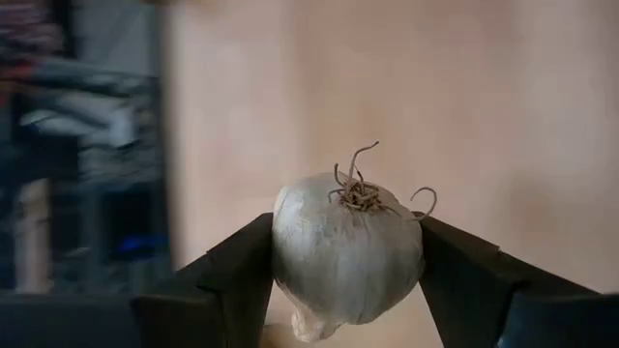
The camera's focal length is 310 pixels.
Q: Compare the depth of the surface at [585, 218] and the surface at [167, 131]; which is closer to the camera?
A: the surface at [585, 218]
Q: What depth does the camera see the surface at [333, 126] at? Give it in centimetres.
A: about 28.1 centimetres
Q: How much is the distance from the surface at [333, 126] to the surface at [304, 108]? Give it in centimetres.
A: about 4.2 centimetres
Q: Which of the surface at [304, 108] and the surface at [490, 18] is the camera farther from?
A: the surface at [304, 108]
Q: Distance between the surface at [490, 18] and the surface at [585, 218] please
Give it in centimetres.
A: about 13.1 centimetres
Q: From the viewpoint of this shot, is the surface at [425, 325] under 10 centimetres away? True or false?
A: false
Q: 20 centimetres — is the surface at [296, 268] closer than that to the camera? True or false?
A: true
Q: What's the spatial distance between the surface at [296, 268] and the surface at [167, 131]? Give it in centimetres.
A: about 50.0 centimetres
